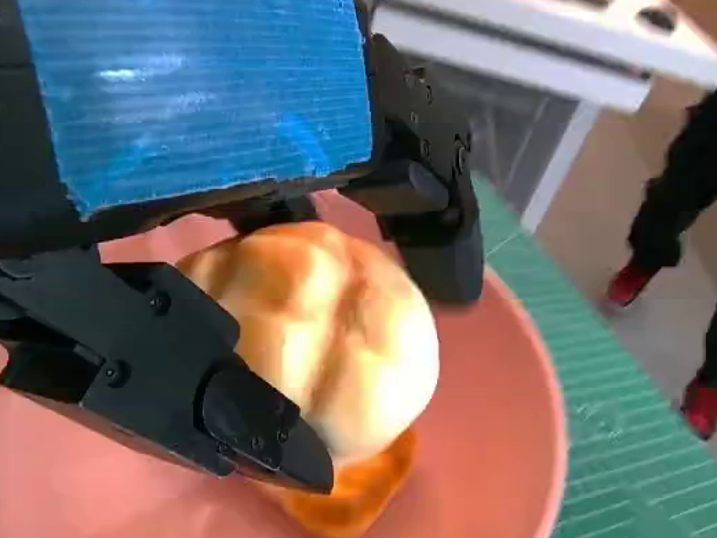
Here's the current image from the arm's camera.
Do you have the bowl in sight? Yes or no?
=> Yes.
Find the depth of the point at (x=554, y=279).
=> 405mm.
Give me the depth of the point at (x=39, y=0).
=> 51mm.
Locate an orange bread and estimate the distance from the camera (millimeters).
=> (x=348, y=502), 207mm
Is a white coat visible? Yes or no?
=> No.
